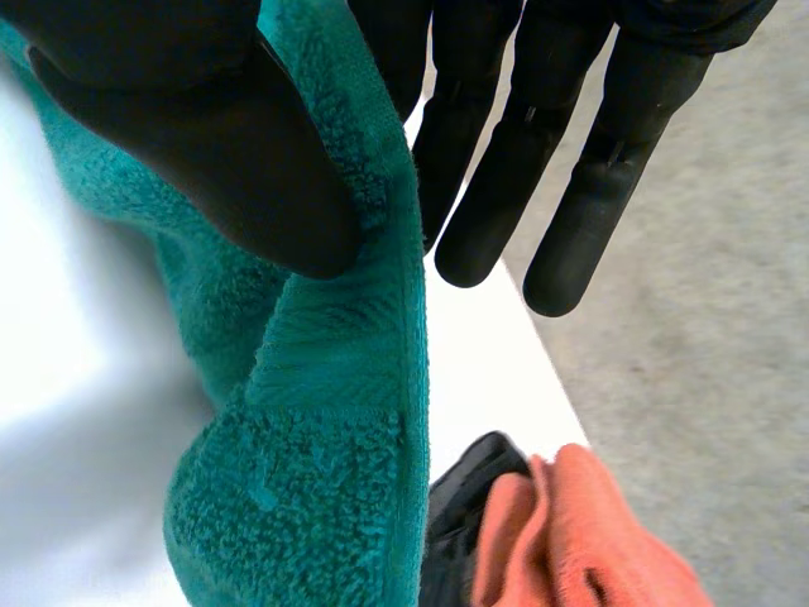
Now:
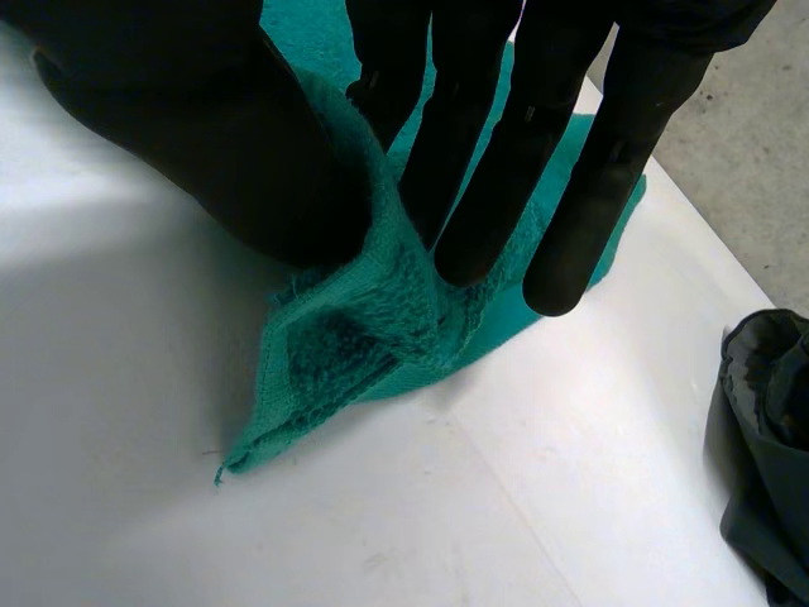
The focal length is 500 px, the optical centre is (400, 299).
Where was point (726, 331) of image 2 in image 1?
[484, 436]
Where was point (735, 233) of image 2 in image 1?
[555, 349]
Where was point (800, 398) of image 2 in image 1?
[478, 498]
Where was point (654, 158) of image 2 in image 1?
[510, 278]
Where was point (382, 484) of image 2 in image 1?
[143, 523]
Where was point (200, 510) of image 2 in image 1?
[46, 527]
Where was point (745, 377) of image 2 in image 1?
[461, 476]
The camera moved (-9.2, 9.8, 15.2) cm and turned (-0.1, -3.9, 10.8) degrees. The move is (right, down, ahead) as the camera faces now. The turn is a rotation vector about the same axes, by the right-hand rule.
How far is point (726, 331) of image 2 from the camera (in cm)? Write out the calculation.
Same point in image 1: (484, 436)
Lens distortion: small
With the camera's turn undone = (484, 436) rotated by (0.1, 3.9, -10.8) degrees = (544, 416)
Shift in x = 544 - 726 = -182 px
Pixels from centre = 544 - 400 = 144 px
Depth = (focal length * move right - pixels from centre * move ahead) / shift = (500 * (-9.2) - 144 * 15.2) / (-182) = (-4600 - 2188.8) / (-182) = -6788.8 / (-182) = 37.3 cm
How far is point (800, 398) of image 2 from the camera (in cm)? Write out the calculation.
Same point in image 1: (478, 498)
Lens distortion: small
With the camera's turn undone = (478, 498) rotated by (0.1, 3.9, -10.8) degrees = (550, 478)
Shift in x = 550 - 800 = -250 px
Pixels from centre = 550 - 400 = 150 px
Depth = (focal length * move right - pixels from centre * move ahead) / shift = (500 * (-9.2) - 150 * 15.2) / (-250) = (-4600 - 2280) / (-250) = -6880 / (-250) = 27.5 cm
